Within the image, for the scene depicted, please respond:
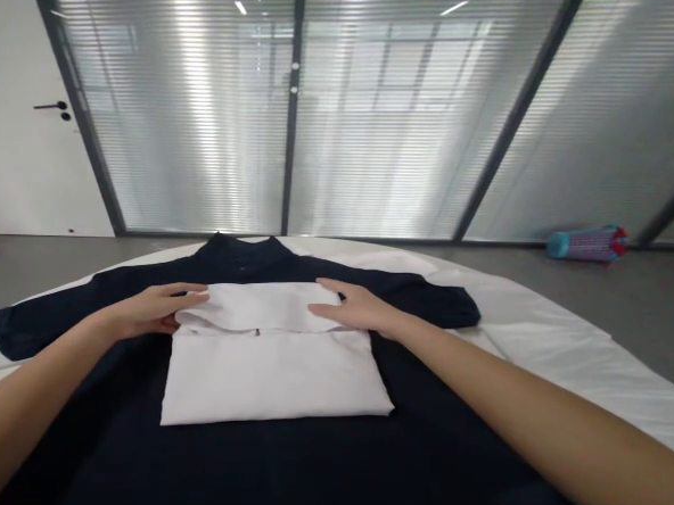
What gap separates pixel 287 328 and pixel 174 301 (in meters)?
0.143

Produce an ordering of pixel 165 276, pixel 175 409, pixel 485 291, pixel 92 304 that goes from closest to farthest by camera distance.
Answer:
1. pixel 175 409
2. pixel 92 304
3. pixel 165 276
4. pixel 485 291

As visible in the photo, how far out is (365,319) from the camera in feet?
1.360

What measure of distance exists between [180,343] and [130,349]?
0.067 m

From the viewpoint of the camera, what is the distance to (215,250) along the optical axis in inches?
24.87

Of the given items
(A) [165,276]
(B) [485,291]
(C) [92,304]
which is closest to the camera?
(C) [92,304]

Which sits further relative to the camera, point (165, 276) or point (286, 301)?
point (165, 276)

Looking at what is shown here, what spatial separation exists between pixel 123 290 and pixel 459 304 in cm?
49.8

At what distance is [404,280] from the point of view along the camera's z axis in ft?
1.959

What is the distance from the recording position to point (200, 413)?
300 mm

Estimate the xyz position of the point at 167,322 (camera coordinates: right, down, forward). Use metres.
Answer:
(-0.211, 0.116, 0.411)

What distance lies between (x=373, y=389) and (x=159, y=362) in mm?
235

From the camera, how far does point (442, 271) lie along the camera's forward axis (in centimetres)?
65.8

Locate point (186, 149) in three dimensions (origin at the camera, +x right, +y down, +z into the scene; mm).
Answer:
(-1550, -1413, 3657)

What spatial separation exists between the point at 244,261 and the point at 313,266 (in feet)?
0.390

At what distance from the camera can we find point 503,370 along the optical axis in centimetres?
30.9

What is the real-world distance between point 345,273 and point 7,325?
0.510 metres

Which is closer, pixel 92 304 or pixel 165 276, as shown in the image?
pixel 92 304

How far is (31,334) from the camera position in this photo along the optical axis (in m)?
0.387

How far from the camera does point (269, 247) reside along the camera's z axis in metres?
0.661

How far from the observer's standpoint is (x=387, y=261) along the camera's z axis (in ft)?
2.147

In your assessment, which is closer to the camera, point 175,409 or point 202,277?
point 175,409

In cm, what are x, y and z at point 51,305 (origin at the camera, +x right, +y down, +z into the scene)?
(-41.1, 10.0, 44.1)
